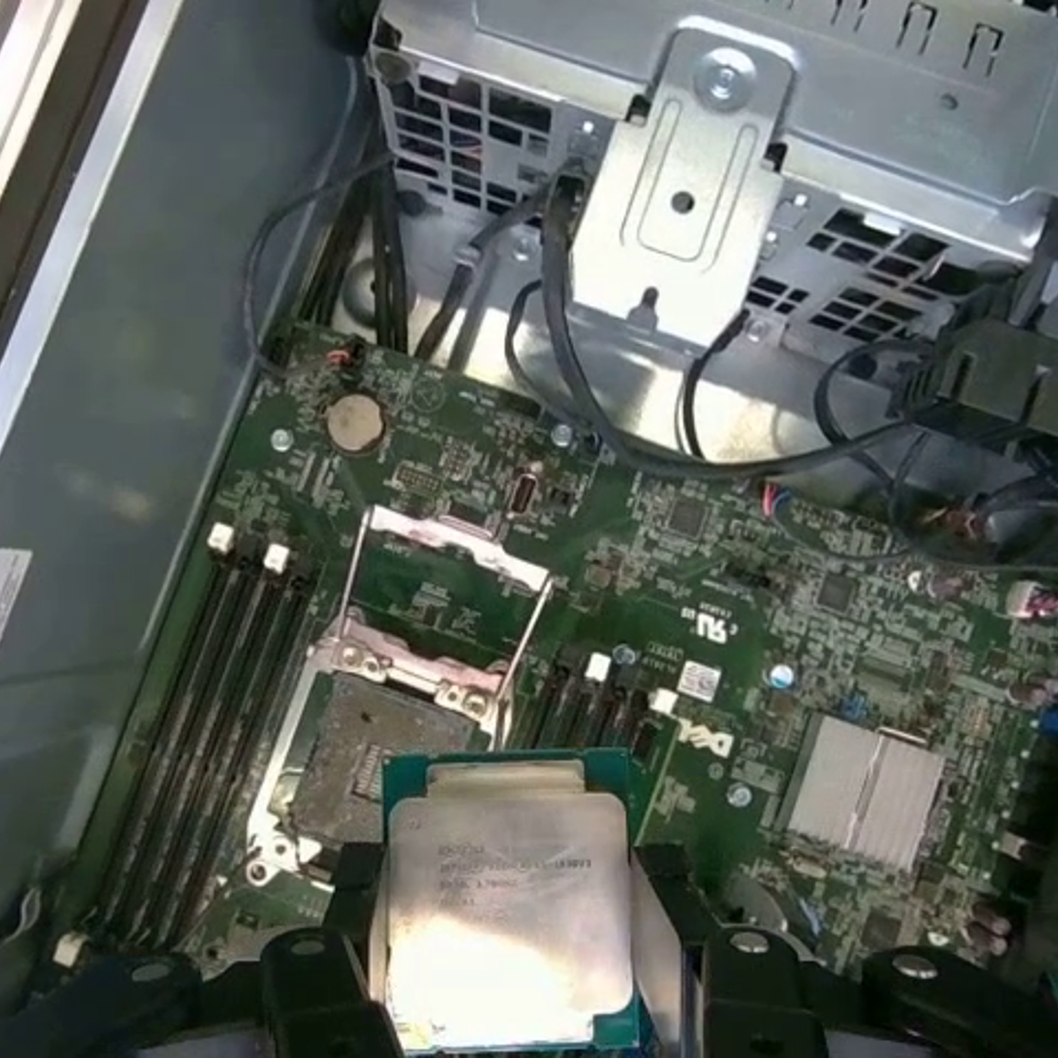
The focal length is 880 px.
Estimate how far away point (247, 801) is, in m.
0.306
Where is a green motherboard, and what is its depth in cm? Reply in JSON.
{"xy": [699, 640], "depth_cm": 30.8}
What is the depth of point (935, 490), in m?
0.310
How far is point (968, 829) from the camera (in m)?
0.300
